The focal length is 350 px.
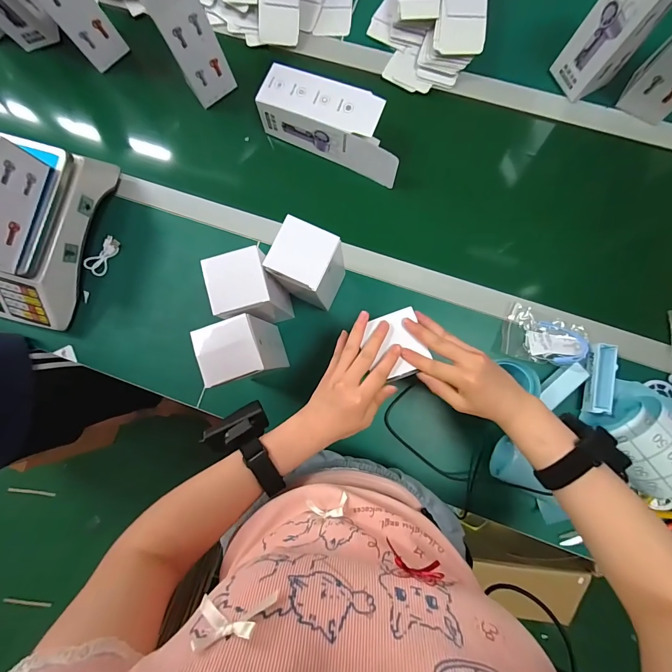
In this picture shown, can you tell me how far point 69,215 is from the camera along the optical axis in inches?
20.70

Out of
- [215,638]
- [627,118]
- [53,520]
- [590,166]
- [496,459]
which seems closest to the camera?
[215,638]

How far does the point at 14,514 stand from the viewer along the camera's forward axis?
1.363 metres

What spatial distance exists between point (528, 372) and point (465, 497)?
0.696 ft

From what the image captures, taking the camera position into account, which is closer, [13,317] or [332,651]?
[332,651]

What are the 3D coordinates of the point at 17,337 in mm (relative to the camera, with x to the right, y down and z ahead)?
(-528, 2, 573)

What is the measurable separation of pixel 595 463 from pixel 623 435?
0.614 feet

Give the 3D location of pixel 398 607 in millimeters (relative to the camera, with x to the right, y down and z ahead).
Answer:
(36, 158, 201)

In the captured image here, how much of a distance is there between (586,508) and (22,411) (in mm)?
795

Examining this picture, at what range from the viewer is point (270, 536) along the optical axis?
0.319m

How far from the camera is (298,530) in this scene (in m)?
0.315

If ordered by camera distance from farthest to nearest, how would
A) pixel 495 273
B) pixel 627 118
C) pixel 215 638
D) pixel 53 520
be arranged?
pixel 53 520
pixel 495 273
pixel 627 118
pixel 215 638

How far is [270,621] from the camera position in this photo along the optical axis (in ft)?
0.609

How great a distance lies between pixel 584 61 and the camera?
522mm

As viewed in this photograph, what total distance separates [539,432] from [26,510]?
186.7 cm

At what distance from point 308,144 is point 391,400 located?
44.7 cm

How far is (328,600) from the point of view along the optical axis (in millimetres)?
200

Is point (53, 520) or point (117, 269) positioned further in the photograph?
point (53, 520)

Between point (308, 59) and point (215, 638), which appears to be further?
point (308, 59)

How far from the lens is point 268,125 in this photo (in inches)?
22.64

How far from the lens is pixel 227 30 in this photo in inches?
24.61

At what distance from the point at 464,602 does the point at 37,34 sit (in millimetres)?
1038

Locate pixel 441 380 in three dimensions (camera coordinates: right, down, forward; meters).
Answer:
(0.113, 0.048, 0.372)
